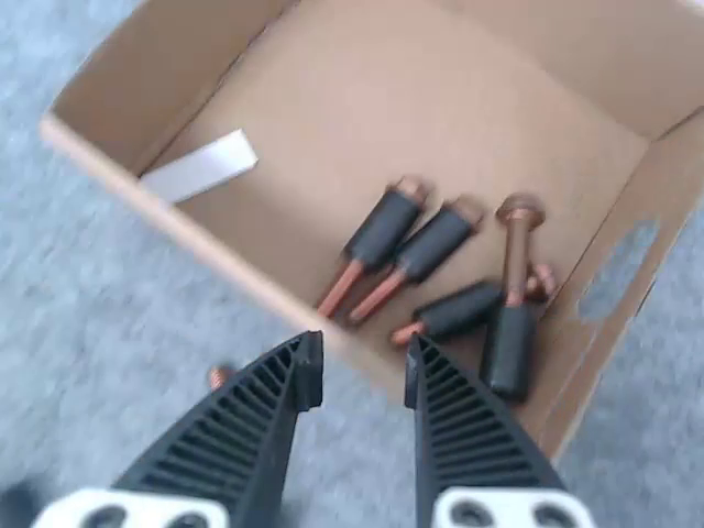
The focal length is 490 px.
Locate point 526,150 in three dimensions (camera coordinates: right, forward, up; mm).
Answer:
(80, 243, 56)

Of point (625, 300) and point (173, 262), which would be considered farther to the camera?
point (173, 262)

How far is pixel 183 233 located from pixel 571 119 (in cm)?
19.7

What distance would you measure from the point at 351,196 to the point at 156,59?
0.095m

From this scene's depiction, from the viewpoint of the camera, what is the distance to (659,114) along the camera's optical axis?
23.2 centimetres

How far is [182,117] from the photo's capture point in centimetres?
22.6

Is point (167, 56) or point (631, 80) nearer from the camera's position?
point (167, 56)

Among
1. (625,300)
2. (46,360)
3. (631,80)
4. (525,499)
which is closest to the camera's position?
(525,499)

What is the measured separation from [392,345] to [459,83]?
0.135 metres

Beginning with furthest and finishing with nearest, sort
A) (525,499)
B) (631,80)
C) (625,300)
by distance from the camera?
(631,80)
(625,300)
(525,499)

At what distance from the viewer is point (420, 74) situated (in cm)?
24.7

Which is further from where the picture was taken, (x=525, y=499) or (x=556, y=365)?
(x=556, y=365)

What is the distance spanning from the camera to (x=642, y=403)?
220 mm

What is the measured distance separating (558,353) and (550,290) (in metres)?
0.036

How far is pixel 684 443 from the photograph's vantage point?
0.714ft

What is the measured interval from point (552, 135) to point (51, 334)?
24.4 cm

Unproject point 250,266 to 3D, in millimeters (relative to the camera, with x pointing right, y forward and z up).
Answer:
(-49, 217, -1)

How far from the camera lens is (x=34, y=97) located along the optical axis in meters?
0.227

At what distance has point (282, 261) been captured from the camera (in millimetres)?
219

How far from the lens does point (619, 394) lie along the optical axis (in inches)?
8.67

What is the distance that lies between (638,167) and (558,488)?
212 millimetres

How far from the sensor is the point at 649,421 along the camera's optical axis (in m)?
0.219

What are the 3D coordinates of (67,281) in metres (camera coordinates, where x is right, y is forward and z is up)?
(-0.125, 0.210, -0.007)
